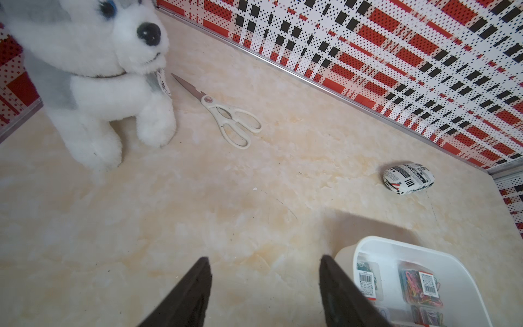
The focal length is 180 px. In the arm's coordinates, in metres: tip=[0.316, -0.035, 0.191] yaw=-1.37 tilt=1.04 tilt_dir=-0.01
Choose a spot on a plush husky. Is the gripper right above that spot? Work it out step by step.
Plush husky: at (95, 45)
Where the gripper would land: (218, 272)
Gap right in the picture: about -0.133 m
Gap up in the picture: about 0.142 m
Picture right, in the arm's axes = (cos(yaw), sin(yaw)) = (cos(-1.37), sin(-1.37)) = (0.199, -0.980)
Picture up, in the arm's axes = (-sin(yaw), cos(yaw)) = (0.980, 0.199)
Move = gap right * picture right + gap up * picture up = -0.133 * (0.199, -0.980) + 0.142 * (0.980, 0.199) = (0.113, 0.159) m
Target = tip + move = (0.316, -0.035) + (0.113, 0.159) = (0.429, 0.124) m
Length of the move = sqrt(0.113^2 + 0.159^2) = 0.195 m
Lined up (within 0.02 m)? 0.195 >= 0.02, so no
